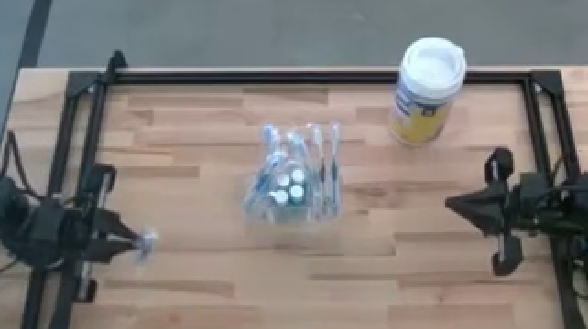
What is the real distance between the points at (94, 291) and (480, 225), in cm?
56.0
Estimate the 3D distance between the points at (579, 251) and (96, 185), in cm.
73.6
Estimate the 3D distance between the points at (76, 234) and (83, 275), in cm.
5.6
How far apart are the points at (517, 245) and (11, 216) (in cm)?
66.5
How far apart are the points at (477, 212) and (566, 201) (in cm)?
12.2
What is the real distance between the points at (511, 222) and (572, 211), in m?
0.081
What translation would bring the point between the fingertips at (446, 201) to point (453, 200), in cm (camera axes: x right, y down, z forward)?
1.0, -0.3, -0.5
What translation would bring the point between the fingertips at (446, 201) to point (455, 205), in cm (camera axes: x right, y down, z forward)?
1.1, 0.5, -0.9
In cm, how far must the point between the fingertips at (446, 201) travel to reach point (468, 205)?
3.2
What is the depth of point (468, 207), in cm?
84.8
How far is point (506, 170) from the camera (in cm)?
87.9
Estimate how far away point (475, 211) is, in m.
0.844
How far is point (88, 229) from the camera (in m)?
0.769
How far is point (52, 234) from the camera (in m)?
0.708
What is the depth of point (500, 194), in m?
0.853
